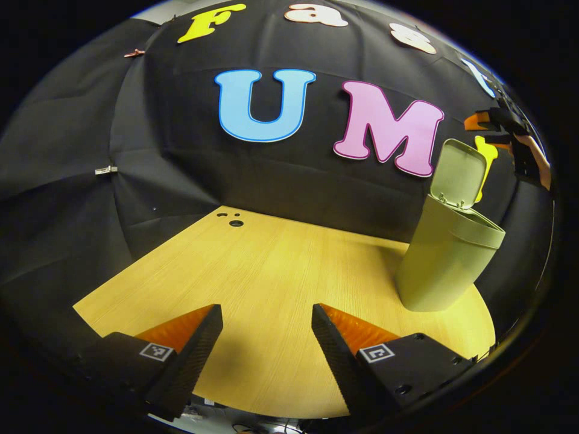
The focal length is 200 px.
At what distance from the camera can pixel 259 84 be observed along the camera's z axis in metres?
0.49

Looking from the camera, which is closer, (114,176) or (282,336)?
(282,336)

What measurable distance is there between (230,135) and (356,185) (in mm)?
481

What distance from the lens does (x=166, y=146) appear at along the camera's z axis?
633 mm

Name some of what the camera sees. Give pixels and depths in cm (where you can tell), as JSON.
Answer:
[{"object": "desk", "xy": [269, 271], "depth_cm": 48.4}, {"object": "garbage bin", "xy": [441, 259]}]

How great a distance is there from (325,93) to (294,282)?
2.079 feet

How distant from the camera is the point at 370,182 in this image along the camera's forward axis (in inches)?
24.27

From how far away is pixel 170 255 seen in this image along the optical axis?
0.46m

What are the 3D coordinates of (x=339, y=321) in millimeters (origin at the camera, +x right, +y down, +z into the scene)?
(37, 83, 117)

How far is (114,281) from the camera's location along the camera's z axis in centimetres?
29.9

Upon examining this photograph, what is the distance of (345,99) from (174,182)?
2.417 ft

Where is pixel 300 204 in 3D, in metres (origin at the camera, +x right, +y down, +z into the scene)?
(0.042, -0.056, 0.737)

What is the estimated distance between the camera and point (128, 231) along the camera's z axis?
622mm

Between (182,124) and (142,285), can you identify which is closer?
(142,285)

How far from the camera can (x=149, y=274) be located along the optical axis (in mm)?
367

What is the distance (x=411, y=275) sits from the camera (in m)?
0.41

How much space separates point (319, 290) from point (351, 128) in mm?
540

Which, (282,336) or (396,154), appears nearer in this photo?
(282,336)
